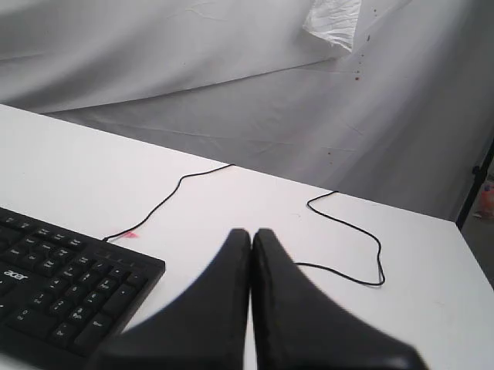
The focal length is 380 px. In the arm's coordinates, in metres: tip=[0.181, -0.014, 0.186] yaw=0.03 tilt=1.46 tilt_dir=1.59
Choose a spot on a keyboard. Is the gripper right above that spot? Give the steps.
Keyboard: pixel (69, 290)
Going straight down, the gripper lands: below the image
Gap right in the image ≈ -0.125 m
Gap up in the image ≈ 0.166 m
Image right, in the arm's axes = (cos(yaw), sin(yaw)) = (cos(0.03), sin(0.03)) = (1.000, 0.030)
Image up, in the arm's axes = (-sin(yaw), cos(yaw)) = (-0.030, 1.000)
Move = gap right × image right + gap up × image up = -0.125 × (1.000, 0.030) + 0.166 × (-0.030, 1.000) = (-0.130, 0.162) m
Target = tip + move = (0.181, -0.014) + (-0.130, 0.162) = (0.051, 0.148) m
Distance to move = √((-0.130)² + 0.162²) = 0.208 m
Lined up (within 0.02 m)? 0.208 ≥ 0.02, so no
